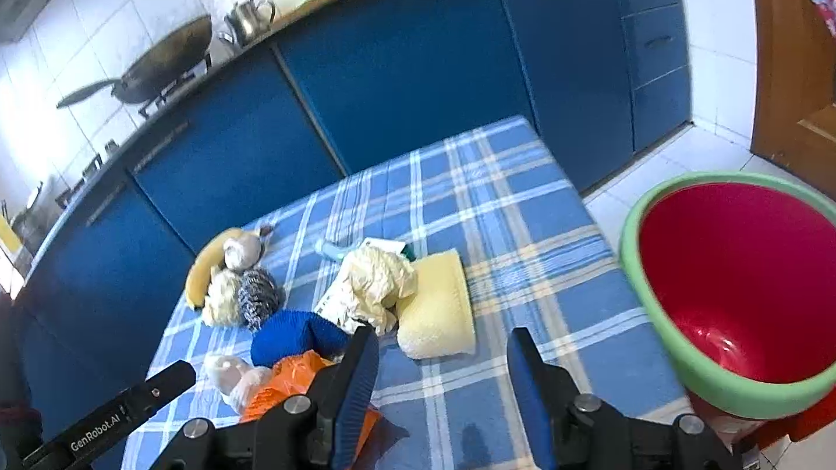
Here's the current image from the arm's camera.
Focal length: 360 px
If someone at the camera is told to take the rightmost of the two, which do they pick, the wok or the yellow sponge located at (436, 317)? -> the yellow sponge
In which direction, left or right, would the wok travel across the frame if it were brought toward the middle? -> right
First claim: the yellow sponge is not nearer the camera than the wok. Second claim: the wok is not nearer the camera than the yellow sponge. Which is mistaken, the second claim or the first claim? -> the first claim
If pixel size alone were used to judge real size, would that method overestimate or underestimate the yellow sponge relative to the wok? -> overestimate
